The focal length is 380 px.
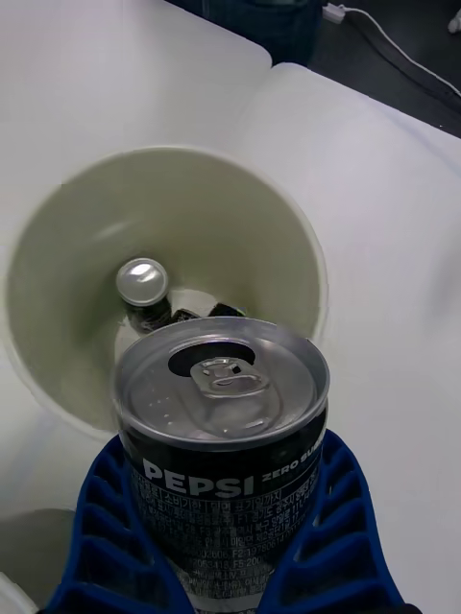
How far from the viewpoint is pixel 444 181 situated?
1.852ft

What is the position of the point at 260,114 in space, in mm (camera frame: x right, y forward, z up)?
(48, 572, 297)

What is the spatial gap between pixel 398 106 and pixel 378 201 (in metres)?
1.444

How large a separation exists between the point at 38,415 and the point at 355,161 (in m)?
0.545

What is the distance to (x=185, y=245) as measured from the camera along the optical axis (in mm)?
366

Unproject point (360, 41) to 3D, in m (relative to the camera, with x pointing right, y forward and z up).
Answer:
(0.617, 1.757, 1.258)

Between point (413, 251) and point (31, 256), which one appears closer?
point (31, 256)

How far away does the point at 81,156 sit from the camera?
517 millimetres

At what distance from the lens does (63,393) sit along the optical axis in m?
0.254

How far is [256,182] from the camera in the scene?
0.891ft

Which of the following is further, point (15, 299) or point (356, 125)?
point (356, 125)

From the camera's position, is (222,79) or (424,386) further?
(222,79)

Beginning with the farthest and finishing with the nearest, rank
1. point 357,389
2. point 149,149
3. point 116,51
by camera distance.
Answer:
1. point 116,51
2. point 357,389
3. point 149,149

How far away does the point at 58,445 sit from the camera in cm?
40.9

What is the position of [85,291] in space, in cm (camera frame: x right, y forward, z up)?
(-13.0, 34.1, 1.6)

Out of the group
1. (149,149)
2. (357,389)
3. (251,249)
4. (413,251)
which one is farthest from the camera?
(413,251)

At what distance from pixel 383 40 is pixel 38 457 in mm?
2186

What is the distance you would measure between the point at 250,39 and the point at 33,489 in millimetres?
730

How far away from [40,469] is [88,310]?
0.189 m

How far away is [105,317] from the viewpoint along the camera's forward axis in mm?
393

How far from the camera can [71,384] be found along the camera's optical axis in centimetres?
29.2

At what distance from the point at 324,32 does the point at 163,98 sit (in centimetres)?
164.8

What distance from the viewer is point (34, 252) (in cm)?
25.4
